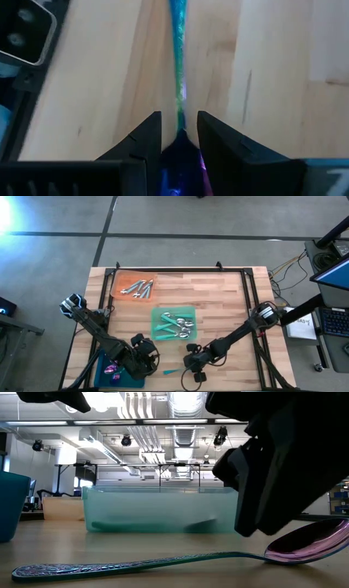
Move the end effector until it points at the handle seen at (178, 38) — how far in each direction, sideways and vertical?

2 millimetres to the left; 42 millimetres up

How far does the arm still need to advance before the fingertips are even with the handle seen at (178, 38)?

About 47 millimetres

